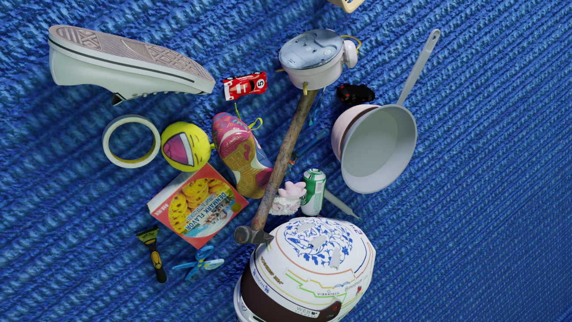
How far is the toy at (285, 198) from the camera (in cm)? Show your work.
Edges: (300, 181), (284, 215)
Actual size parallel to the image plane ≈ 8.1 cm
Size in the image = sqrt((300 - 284)^2 + (215 - 181)^2) = 38 px
Focal length ≈ 410 px
Depth = focal length * actual size / size in the image = 410 * 8.1 / 38 = 87.4 cm
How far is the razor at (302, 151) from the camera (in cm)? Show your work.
Edges: (329, 129), (285, 174)
Actual size parallel to the image plane ≈ 13.5 cm
Size in the image = sqrt((329 - 285)^2 + (174 - 129)^2) = 63 px
Depth = focal length * actual size / size in the image = 410 * 13.5 / 63 = 87.9 cm
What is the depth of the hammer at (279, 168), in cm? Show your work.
Edges: (318, 90), (243, 243)
Actual size parallel to the image plane ≈ 33.2 cm
Size in the image = sqrt((318 - 243)^2 + (243 - 90)^2) = 170 px
Depth = focal length * actual size / size in the image = 410 * 33.2 / 170 = 80.1 cm
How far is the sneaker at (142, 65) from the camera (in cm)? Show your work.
Edges: (49, 54), (211, 92)
Actual size parallel to the image plane ≈ 26.0 cm
Size in the image = sqrt((211 - 49)^2 + (92 - 54)^2) = 166 px
Depth = focal length * actual size / size in the image = 410 * 26.0 / 166 = 64.2 cm
